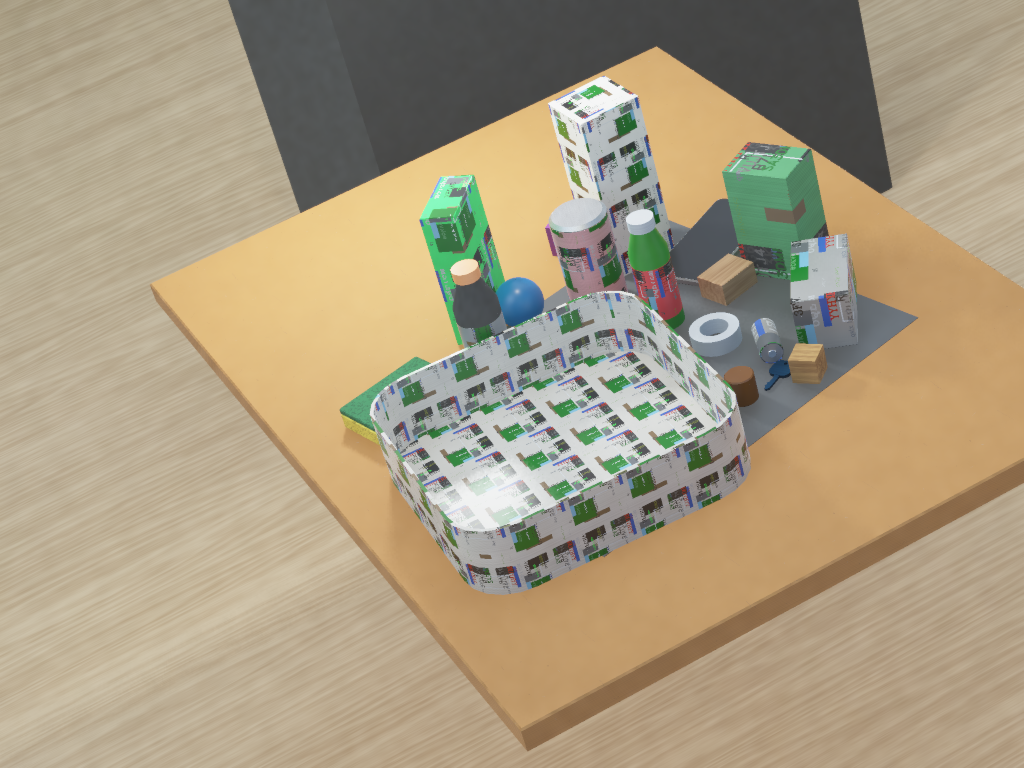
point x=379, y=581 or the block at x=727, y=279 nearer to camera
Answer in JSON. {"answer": "block at x=727, y=279"}
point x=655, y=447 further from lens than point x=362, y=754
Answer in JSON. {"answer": false}
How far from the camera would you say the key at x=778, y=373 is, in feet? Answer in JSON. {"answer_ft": 8.8}
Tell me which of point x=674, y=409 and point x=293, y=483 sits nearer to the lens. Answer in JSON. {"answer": "point x=674, y=409"}
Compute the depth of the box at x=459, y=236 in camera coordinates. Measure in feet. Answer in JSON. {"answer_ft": 9.1}
